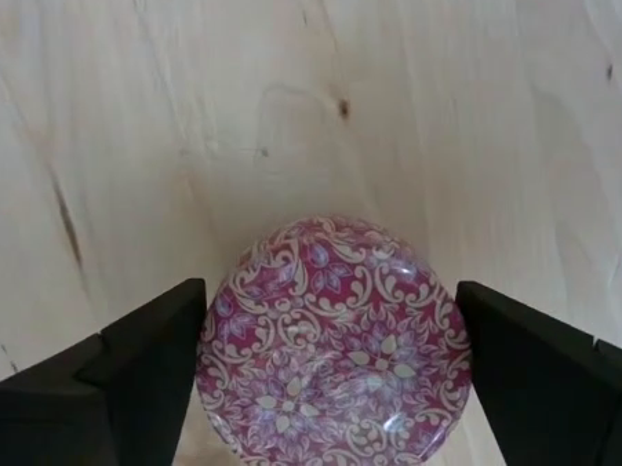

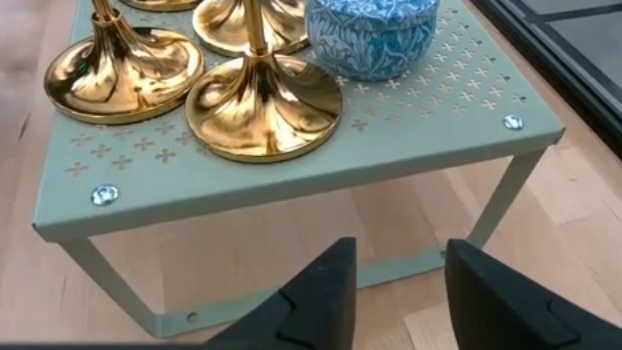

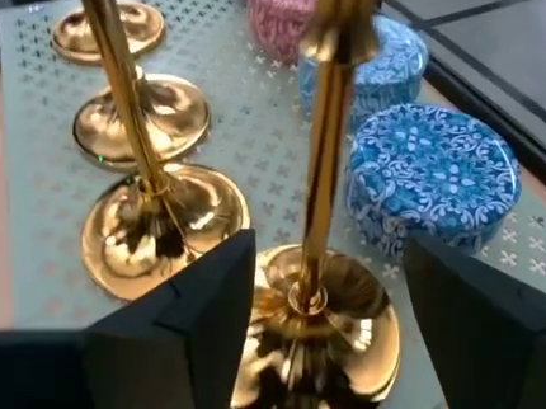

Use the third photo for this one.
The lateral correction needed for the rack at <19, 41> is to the left.
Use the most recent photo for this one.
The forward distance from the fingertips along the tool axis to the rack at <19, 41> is 0.168 m.
